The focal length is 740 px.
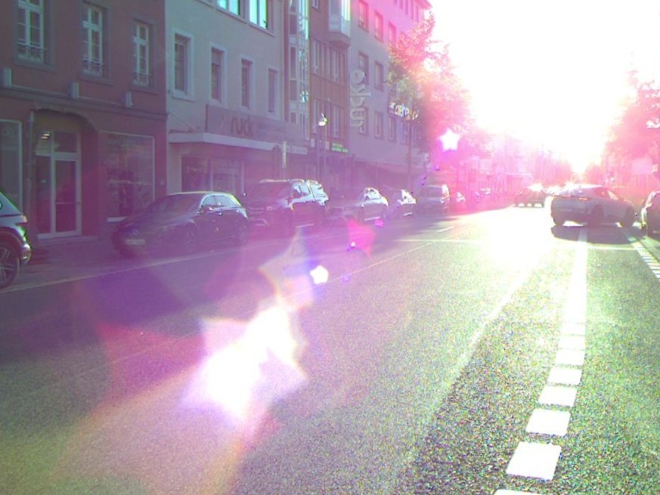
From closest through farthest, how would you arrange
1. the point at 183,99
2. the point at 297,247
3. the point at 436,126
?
the point at 297,247
the point at 183,99
the point at 436,126

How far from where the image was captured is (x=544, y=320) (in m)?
7.92

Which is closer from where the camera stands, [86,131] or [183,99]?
[86,131]

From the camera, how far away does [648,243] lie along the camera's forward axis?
18.3 metres

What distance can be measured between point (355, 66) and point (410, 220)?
15971 millimetres

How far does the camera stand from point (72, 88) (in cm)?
2027

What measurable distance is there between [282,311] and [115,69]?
625 inches

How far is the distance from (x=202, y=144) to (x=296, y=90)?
30.3 ft

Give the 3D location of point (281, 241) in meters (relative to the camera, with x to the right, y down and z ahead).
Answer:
(-1.17, -0.17, 18.96)

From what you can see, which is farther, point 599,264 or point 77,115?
point 77,115

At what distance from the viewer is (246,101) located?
30.5 m

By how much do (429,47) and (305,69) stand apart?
8236 mm

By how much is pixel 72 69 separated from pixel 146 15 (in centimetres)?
404

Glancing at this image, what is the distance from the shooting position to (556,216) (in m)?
29.0

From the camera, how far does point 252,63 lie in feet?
101

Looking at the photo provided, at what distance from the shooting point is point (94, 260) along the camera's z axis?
52.2 feet

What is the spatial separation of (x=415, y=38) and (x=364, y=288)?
32704 mm

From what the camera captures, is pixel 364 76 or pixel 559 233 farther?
pixel 364 76

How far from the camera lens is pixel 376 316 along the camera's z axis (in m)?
8.19

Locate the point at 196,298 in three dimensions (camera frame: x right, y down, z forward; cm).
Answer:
(-164, 60, 956)

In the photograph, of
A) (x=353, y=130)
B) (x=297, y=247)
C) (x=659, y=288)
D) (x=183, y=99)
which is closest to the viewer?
(x=659, y=288)

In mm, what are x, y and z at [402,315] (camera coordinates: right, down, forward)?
(824, 717, 8279)

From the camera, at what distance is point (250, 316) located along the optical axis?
27.3 feet
